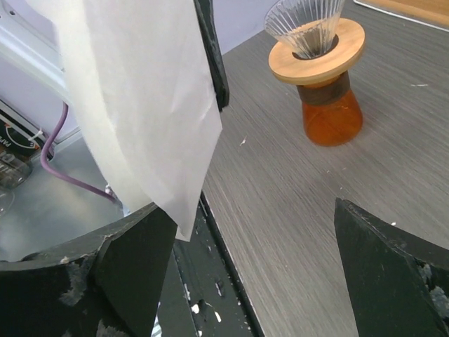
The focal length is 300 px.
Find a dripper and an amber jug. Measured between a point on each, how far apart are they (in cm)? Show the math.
Dripper: at (313, 42), depth ≈ 33.7 cm
Amber jug: at (330, 116), depth ≈ 41.9 cm
Offset in the image plane ≈ 7.8 cm
Depth offset = 41.9 - 33.7 = 8.2 cm
Straight-line distance = √(offset in the image plane² + depth offset²) = √(7.8² + 8.2²) = 11.3 cm
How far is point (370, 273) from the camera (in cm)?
10.0
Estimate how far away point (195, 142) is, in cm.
15.1
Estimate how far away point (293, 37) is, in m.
0.322
